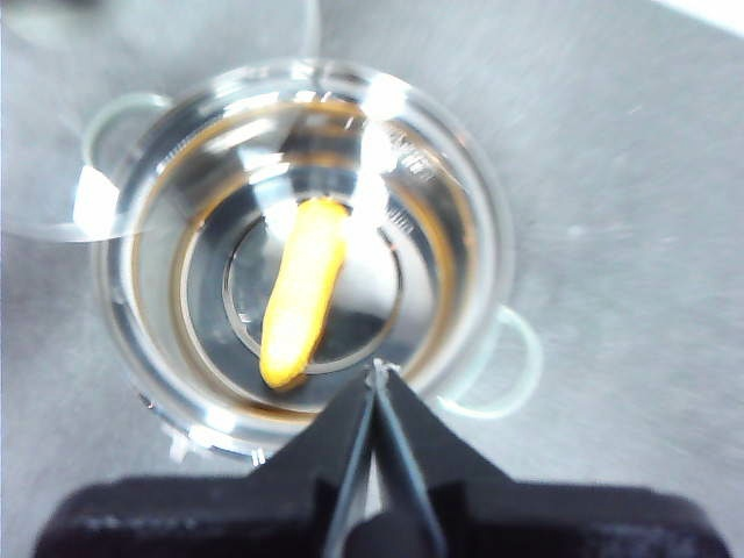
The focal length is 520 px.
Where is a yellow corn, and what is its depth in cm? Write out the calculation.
Pixel: (314, 255)
Endpoints: (273, 387), (330, 199)
Span in pixels = √((330 − 273)² + (387 − 199)²) = 196 px
Real span ≈ 13.3 cm
Distance = focal length × real span / span in pixels = 520 × 13.3 / 196 = 35.3 cm
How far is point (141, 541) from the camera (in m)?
0.053
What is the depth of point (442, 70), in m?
0.504
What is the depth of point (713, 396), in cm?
44.1
